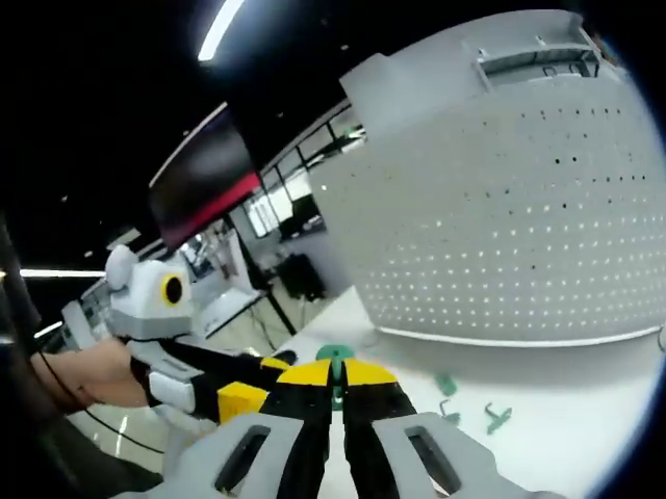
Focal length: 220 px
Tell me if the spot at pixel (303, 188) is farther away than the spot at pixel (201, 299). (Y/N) Y.
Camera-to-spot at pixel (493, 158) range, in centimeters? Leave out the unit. 18.5
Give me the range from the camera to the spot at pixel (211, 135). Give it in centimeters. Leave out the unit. 56.5
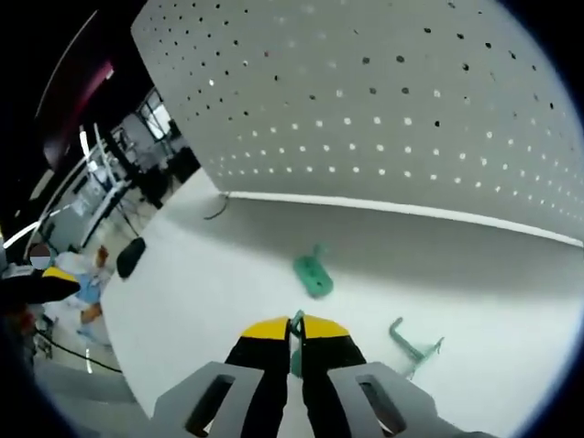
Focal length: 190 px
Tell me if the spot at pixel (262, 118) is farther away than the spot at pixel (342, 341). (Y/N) Y.
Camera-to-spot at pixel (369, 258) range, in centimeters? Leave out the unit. 16.6
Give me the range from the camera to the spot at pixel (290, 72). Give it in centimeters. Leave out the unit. 13.0
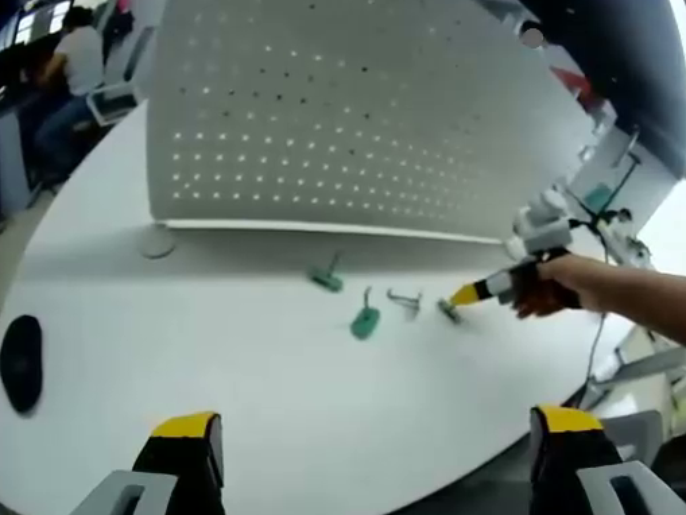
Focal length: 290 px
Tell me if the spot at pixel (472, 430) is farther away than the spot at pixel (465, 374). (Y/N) N.
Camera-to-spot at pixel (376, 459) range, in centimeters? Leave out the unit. 20.9
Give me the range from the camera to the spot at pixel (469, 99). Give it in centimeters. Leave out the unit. 31.2
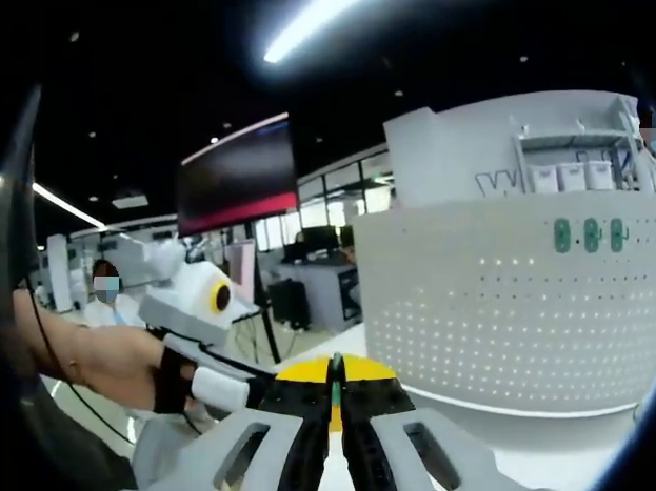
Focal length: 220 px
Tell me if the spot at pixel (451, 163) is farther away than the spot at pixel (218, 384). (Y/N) Y.
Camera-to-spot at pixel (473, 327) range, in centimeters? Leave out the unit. 27.8
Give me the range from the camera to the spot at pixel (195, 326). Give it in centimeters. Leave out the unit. 13.4
